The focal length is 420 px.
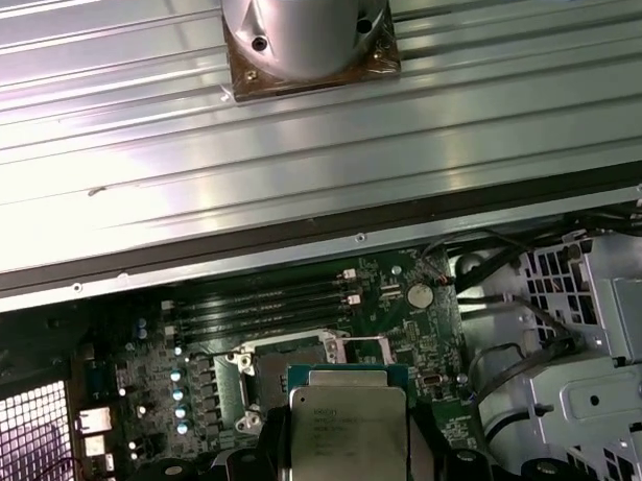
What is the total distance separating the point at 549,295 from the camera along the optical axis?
12.41 inches

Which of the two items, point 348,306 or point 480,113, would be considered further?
point 480,113

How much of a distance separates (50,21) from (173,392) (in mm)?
382

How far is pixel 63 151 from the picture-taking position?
396 mm

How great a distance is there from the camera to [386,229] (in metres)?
0.20

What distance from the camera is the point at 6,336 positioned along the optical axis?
21.8cm

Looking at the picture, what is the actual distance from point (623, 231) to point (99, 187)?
1.393 feet

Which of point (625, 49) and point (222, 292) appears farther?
point (625, 49)

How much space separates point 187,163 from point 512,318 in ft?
1.06

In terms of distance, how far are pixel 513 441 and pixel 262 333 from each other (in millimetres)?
224

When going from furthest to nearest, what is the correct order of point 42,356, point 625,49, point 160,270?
point 625,49 → point 42,356 → point 160,270

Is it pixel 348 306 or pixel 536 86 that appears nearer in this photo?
pixel 348 306

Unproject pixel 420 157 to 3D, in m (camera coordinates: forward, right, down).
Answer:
(0.387, 0.092, -0.078)

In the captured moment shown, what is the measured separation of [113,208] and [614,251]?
405 mm

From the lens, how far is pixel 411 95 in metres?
0.40

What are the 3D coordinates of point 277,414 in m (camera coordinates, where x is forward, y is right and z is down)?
(0.150, -0.016, 0.064)

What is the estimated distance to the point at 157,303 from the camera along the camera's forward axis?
13.46 inches

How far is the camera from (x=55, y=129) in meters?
0.40

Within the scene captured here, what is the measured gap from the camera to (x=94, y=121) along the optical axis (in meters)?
0.40

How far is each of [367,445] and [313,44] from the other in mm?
310

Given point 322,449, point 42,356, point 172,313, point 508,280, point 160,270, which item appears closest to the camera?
point 322,449

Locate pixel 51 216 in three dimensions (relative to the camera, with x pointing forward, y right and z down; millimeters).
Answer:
(388, -257, -23)

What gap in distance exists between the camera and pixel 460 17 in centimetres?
40.4
